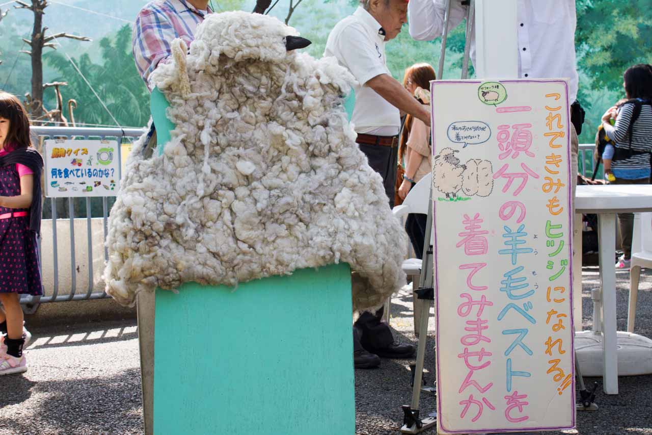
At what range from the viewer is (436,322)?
7.27ft

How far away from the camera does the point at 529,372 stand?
2.25 meters

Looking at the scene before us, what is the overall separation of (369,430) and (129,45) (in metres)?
8.07

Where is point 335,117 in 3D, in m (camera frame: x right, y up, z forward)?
(0.03, 0.30, 2.02)

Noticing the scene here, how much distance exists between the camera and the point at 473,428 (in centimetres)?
223

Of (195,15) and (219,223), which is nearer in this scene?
(219,223)

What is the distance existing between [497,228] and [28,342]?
12.2ft

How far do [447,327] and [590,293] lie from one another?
4715 mm

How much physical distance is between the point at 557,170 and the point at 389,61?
8.34 metres

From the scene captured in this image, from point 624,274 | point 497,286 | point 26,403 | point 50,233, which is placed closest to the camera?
point 497,286

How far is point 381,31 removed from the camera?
3.62 meters

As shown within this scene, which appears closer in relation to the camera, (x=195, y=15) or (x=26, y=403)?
(x=195, y=15)

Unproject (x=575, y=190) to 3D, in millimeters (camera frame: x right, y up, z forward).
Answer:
(1004, 109, 2709)

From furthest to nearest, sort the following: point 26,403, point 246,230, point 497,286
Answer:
point 26,403 > point 497,286 > point 246,230

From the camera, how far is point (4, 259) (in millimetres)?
3734

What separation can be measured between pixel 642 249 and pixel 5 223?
3.64 metres

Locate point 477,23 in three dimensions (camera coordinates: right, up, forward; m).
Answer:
(0.57, 0.72, 2.51)

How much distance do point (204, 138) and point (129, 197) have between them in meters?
0.26

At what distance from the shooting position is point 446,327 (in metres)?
2.23

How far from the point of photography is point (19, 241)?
3795 millimetres

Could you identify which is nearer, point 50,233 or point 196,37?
point 196,37

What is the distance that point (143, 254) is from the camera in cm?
186

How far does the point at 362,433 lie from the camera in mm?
2602
